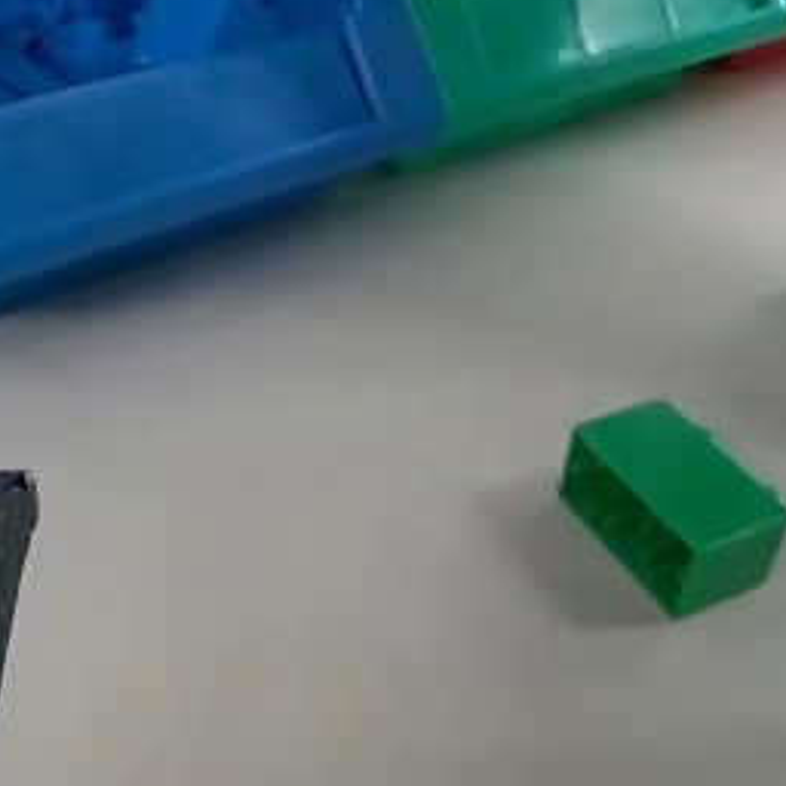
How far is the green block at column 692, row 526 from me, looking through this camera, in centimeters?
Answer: 18 cm.
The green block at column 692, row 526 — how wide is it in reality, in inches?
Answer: Somewhere near 1 in.
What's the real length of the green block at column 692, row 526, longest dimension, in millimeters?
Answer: Maybe 36 mm.
